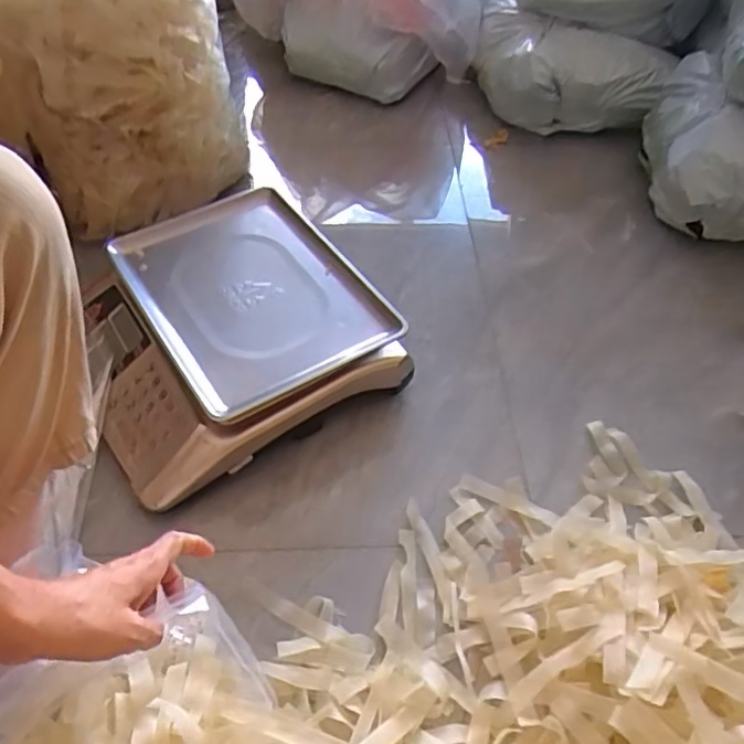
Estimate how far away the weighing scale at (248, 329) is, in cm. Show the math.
Endpoints: (105, 440), (385, 297)
Physical span ≈ 37.9 cm
Span in pixels = √((385 - 105)² + (440 - 297)²) = 314 px
Focal length ≈ 650 px
Distance from the camera = focal length × physical span / span in pixels = 650 × 37.9 / 314 = 78.5 cm
